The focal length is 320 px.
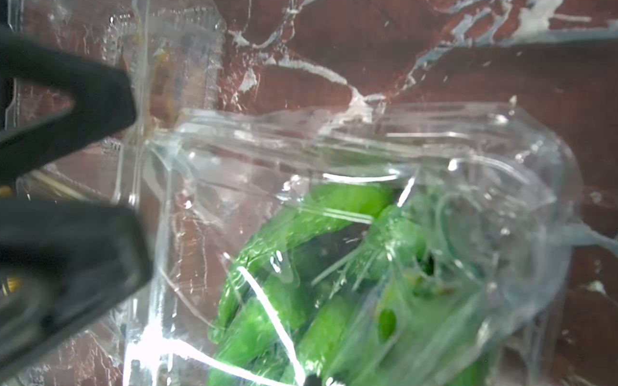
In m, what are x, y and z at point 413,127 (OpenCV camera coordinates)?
(0.044, -0.025, 0.133)

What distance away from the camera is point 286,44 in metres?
0.174

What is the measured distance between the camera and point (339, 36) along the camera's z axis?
155 millimetres

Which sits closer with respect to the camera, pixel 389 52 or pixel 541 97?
pixel 541 97

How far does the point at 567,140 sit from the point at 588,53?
26mm

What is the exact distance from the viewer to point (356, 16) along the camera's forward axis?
15.1cm

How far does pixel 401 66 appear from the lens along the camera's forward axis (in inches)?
5.42

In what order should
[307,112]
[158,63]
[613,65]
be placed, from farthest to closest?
[158,63]
[307,112]
[613,65]

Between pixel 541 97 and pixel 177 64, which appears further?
pixel 177 64

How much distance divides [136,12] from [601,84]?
0.951 feet

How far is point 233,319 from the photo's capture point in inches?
5.20

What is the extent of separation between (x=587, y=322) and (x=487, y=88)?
0.081 m

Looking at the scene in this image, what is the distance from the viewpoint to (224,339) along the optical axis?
0.426 ft

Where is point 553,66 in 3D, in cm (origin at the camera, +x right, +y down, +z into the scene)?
(8.3, -4.0, 10.8)

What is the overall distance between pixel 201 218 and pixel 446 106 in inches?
6.09

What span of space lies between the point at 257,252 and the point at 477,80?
10.7cm

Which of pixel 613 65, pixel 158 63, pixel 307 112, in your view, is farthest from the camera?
pixel 158 63

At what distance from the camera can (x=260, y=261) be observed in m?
0.132

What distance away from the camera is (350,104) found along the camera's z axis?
151mm

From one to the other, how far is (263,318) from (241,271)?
0.022m

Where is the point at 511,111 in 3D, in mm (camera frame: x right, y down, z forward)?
(73, -27, 114)

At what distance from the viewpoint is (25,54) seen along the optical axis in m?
0.097
